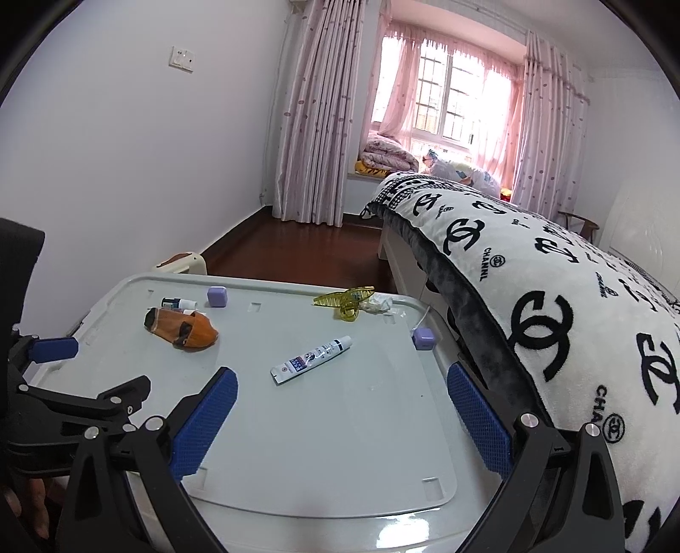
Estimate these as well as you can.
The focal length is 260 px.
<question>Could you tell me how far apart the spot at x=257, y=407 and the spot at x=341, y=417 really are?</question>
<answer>0.097 m</answer>
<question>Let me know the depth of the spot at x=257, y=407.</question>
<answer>0.270 m</answer>
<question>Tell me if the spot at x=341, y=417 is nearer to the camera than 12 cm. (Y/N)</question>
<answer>N</answer>
